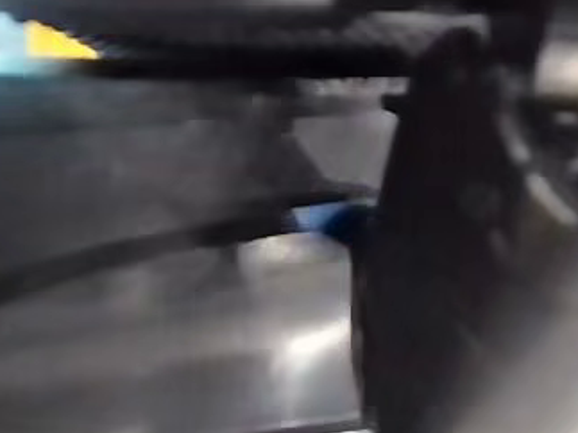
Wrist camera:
What's the range from the camera to pixel (x=425, y=59)? (in centimetres) 6.3 centimeters
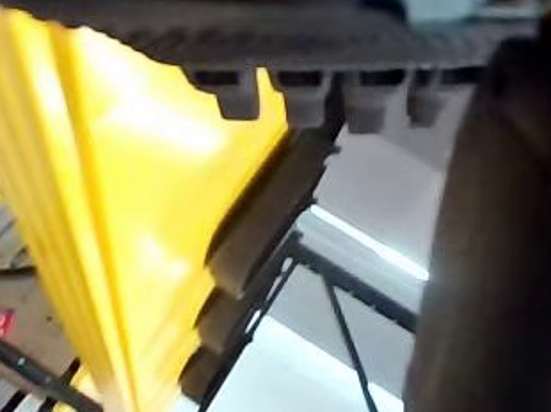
What's the range from the camera to pixel (x=516, y=292)? (in centimetres) 5.3 centimeters
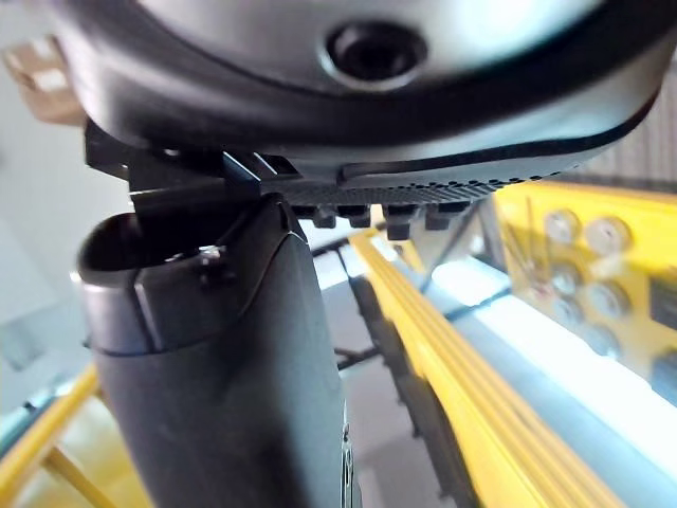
What's the range from the camera to pixel (x=433, y=144)? (in centimetres) 5.9 centimeters
